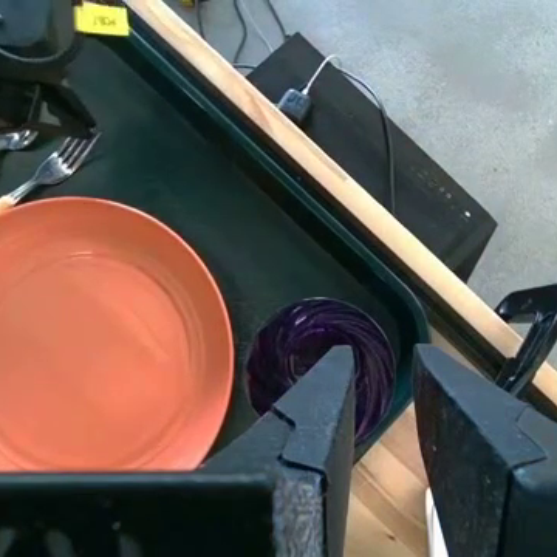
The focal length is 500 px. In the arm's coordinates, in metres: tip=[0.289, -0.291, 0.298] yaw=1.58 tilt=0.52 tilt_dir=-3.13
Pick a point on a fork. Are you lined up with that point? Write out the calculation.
Fork: pixel (64, 161)
Spot straight below the gripper: (354, 360)
Gap right in the image: about -0.243 m
Gap up in the image: about 0.164 m
Image right, in the arm's axes = (cos(yaw), sin(yaw)) = (cos(1.58), sin(1.58)) = (-0.009, 1.000)
Image up, in the arm's axes = (-sin(yaw), cos(yaw)) = (-1.000, -0.009)
Move = gap right * image right + gap up * image up = -0.243 * (-0.009, 1.000) + 0.164 * (-1.000, -0.009) = (-0.162, -0.244) m
New position = tip + move = (0.289, -0.291) + (-0.162, -0.244) = (0.127, -0.535) m
Length of the move = sqrt((-0.162)^2 + (-0.244)^2) = 0.293 m
Lined up (within 0.02 m)? 0.293 >= 0.02, so no
